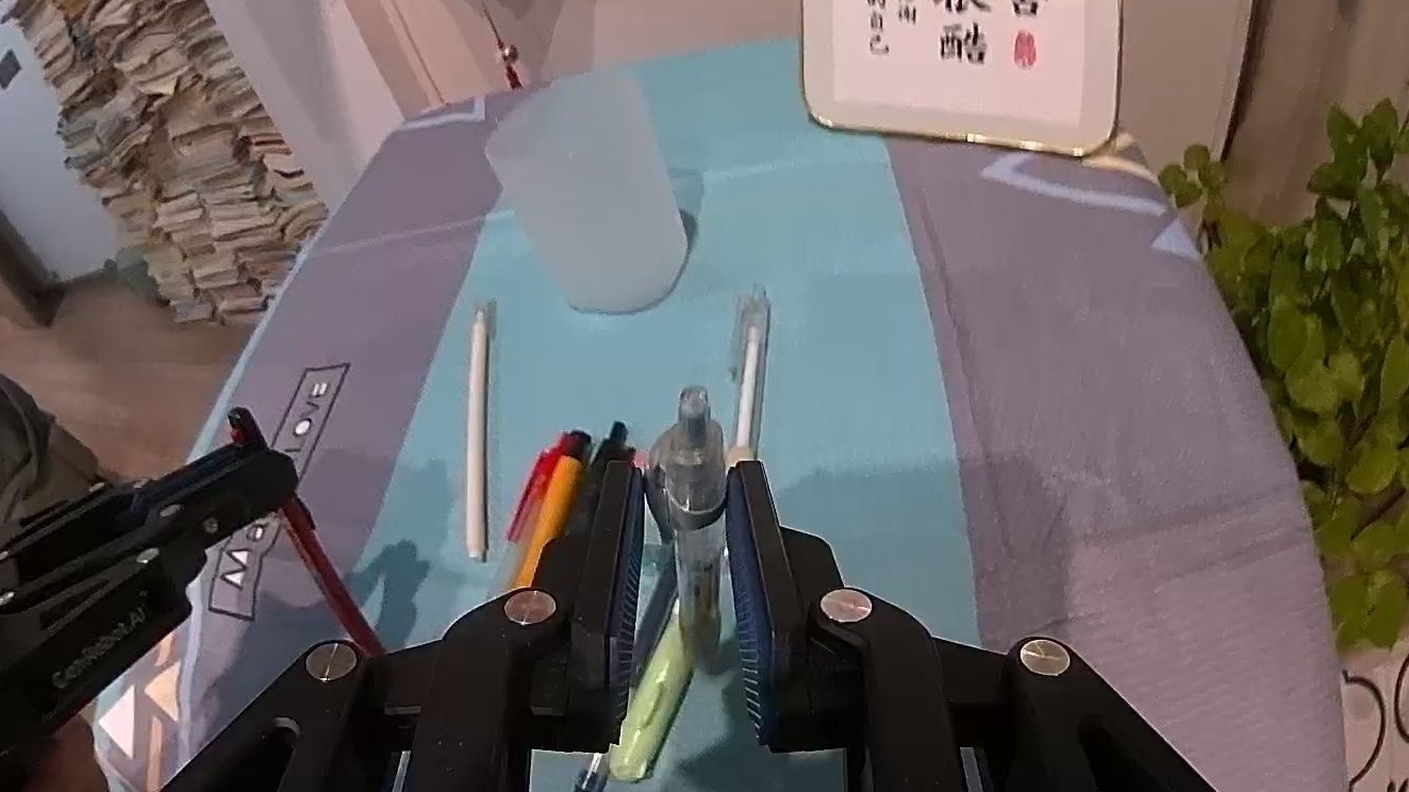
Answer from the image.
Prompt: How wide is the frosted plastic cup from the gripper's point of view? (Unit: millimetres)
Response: 69 mm.

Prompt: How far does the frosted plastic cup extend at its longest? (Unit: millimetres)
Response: 115 mm.

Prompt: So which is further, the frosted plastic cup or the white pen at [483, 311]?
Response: The white pen.

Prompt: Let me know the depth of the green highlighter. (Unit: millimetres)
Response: 182 mm.

